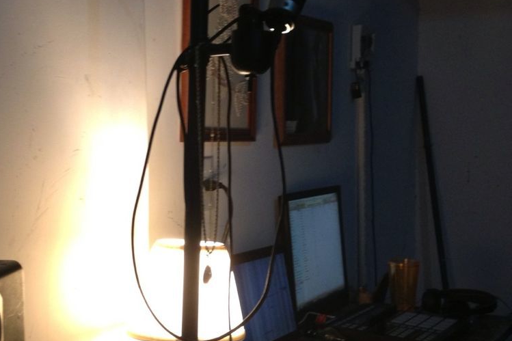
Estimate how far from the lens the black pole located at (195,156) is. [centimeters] About 146.5 cm.
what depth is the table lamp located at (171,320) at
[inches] About 70.8 in.
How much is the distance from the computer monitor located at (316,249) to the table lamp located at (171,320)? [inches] About 33.6 in.
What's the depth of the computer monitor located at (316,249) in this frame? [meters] About 2.587 m.
